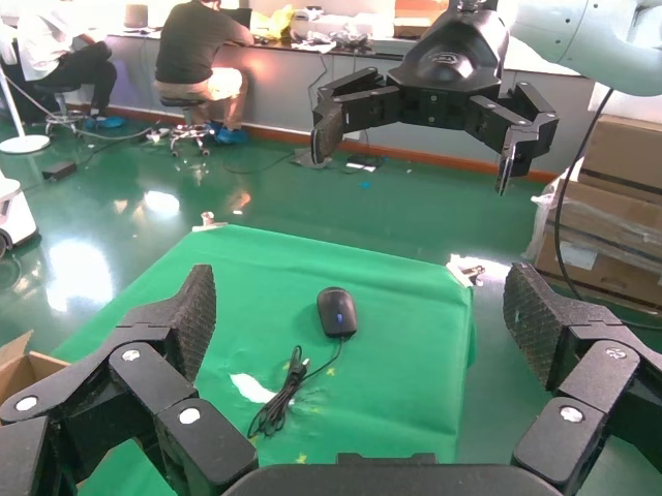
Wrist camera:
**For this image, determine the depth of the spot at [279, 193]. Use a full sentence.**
From the lens, the spot at [279, 193] is about 9 ft away.

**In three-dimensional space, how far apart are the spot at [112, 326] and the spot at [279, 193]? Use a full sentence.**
Measured point to point, the spot at [112, 326] and the spot at [279, 193] are 7 ft apart.

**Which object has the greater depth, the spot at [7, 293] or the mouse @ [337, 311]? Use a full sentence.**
Of the spot at [7, 293] and the mouse @ [337, 311], the one farther from the camera is the spot at [7, 293].

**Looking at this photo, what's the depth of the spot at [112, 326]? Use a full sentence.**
The distance between the lens and the spot at [112, 326] is 2 ft.

